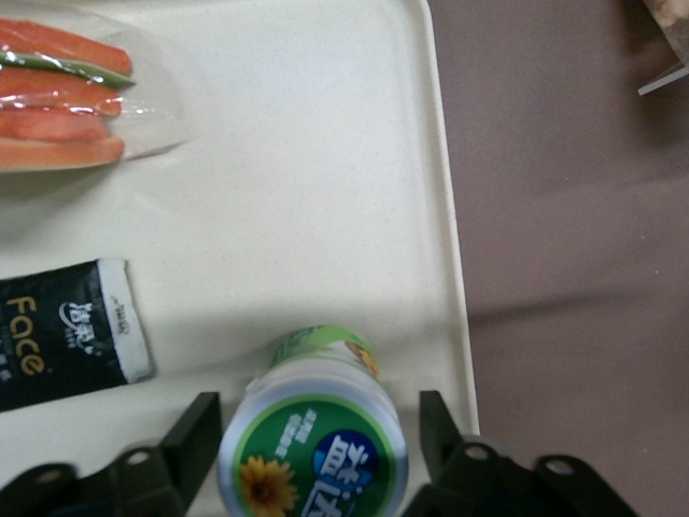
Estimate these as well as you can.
Using depth, how far is the surface at (188, 433) from the surface at (205, 317) in inches? Round it. Digits only.

3

What is the depth value of the gum at pixel (313, 451) in inches? Round it. Digits only.

5

Which one's further back, the surface at (205, 317) or the surface at (188, 433)?

surface at (205, 317)

I'd like to know the distance between the gum at pixel (313, 451) and the surface at (641, 136). Answer in inches. Round it. Digits only.

8

Can you tell how far the surface at (234, 96) is from the camera in inches? Round it. Digits only.

8

How far back from the lens is the surface at (375, 93) in inches? Round it. Digits only.

8

So how far away from us is the surface at (383, 207) in this picture in inches? Round it. Digits only.

8

